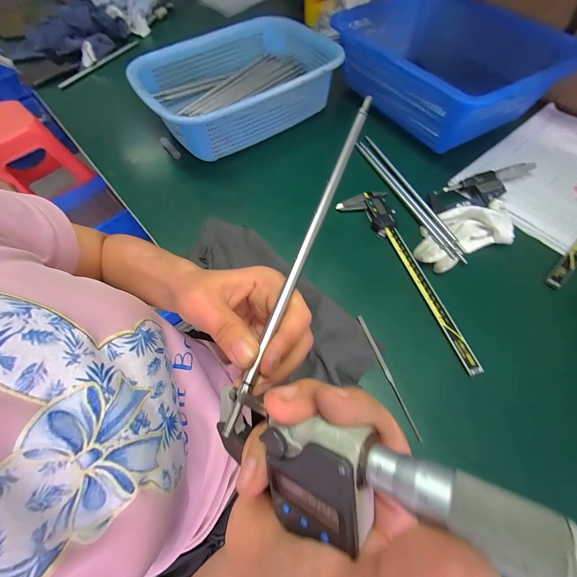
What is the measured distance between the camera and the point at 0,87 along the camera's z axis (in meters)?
1.093

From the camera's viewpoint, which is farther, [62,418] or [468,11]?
[468,11]

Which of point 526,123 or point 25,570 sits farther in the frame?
point 526,123

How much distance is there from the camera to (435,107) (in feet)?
1.308

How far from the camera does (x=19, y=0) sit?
0.692 m

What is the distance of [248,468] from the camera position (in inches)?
4.57

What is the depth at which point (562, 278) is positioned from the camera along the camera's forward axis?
0.326 metres

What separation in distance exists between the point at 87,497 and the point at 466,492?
0.623 feet

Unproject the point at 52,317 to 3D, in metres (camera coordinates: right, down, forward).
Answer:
(-0.153, 0.019, 0.170)

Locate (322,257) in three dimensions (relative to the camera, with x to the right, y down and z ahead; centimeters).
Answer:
(4.8, -4.3, 36.5)

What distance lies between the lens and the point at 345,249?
1.232 feet

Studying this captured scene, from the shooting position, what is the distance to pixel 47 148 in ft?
3.101

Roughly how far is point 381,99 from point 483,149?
20.4 centimetres

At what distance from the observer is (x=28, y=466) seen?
136 millimetres

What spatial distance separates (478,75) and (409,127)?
0.204 meters

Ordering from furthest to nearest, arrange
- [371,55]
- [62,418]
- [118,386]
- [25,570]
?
[371,55] → [118,386] → [62,418] → [25,570]

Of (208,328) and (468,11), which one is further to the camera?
(468,11)

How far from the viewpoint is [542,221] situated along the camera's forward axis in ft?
1.210

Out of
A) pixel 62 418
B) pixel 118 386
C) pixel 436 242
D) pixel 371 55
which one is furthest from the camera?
pixel 371 55

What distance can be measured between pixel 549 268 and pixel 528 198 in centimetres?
12.1

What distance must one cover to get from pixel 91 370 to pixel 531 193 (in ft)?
1.888

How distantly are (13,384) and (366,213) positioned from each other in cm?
40.8

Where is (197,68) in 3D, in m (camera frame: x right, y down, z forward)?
(-0.171, -0.413, 0.491)
